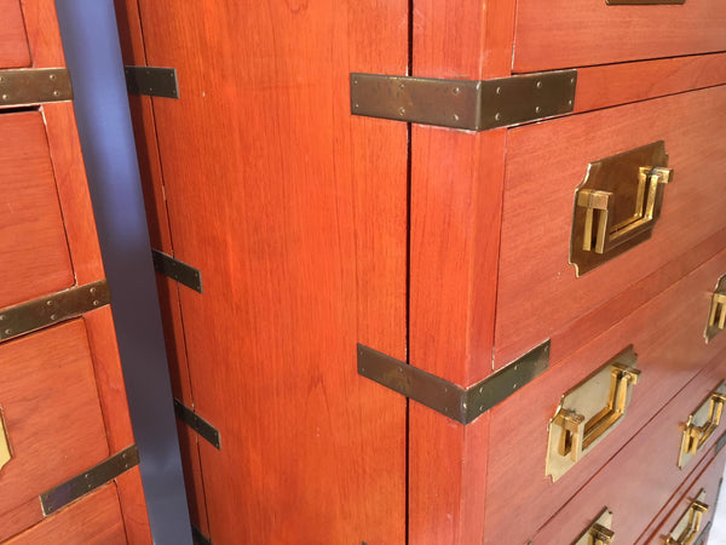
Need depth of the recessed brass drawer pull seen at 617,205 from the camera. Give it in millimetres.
about 543 millimetres

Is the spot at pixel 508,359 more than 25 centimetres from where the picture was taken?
yes

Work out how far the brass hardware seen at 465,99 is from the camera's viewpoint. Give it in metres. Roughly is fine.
about 0.44 metres

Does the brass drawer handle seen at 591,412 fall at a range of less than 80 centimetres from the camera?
yes

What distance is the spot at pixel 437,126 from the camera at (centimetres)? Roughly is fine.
about 46 centimetres

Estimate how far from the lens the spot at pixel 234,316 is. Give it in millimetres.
about 639 millimetres

